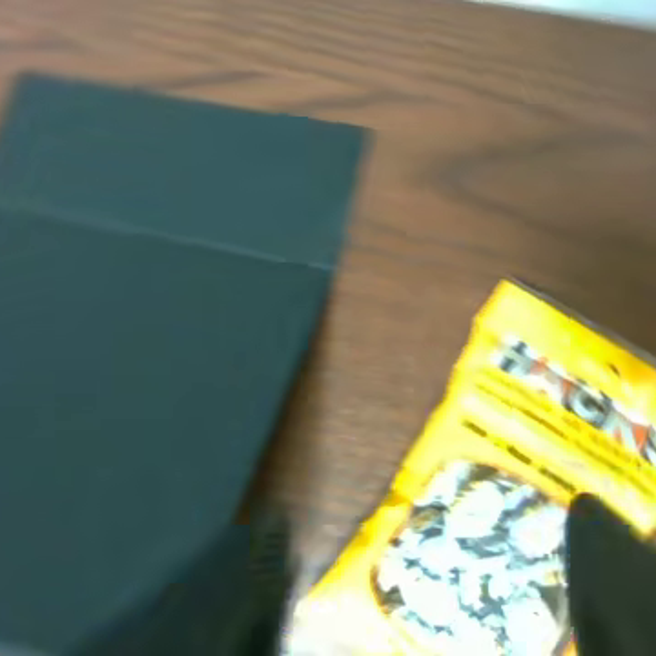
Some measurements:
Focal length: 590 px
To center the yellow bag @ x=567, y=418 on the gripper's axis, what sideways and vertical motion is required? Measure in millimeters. 61 right, then 66 down
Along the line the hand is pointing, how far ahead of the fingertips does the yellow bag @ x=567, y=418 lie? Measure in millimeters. 136
